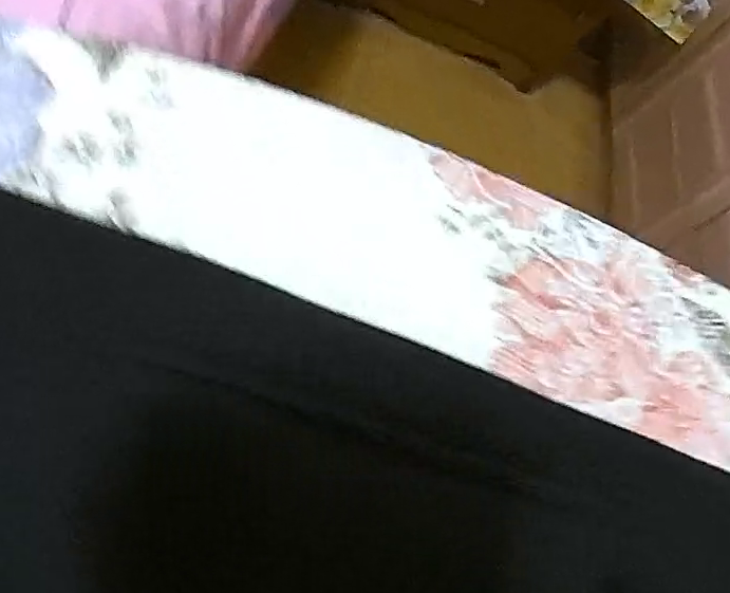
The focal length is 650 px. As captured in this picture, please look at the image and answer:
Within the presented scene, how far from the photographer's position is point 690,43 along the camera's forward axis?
103.4 centimetres

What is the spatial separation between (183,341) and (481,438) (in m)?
0.081

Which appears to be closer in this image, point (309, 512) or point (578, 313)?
point (309, 512)

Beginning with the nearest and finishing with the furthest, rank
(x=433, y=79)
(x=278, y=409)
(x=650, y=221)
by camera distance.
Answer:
(x=278, y=409) < (x=650, y=221) < (x=433, y=79)

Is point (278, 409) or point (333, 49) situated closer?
point (278, 409)

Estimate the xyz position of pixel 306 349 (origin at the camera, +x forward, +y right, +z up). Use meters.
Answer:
(0.160, -0.014, -0.013)

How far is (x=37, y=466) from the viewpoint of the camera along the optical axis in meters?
0.130

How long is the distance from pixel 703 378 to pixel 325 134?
15.8cm

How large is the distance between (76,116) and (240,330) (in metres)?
0.087

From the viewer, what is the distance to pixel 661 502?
7.18 inches

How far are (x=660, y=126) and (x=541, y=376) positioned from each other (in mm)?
1035

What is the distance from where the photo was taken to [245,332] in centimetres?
15.6

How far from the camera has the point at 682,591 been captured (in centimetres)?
17.3

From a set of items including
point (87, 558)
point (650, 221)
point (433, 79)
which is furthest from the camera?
point (433, 79)

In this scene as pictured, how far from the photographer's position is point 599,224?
0.227 meters

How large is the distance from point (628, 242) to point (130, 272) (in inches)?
6.80

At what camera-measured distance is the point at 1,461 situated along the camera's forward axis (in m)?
0.127

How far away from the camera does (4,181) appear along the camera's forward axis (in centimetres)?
16.2

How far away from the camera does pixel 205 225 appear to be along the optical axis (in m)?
0.175

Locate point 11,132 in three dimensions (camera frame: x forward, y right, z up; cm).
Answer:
(16.8, -10.4, 5.2)

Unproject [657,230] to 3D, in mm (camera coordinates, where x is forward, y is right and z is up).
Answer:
(961, 456, 119)

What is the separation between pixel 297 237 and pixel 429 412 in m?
0.061

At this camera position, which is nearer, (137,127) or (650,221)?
(137,127)
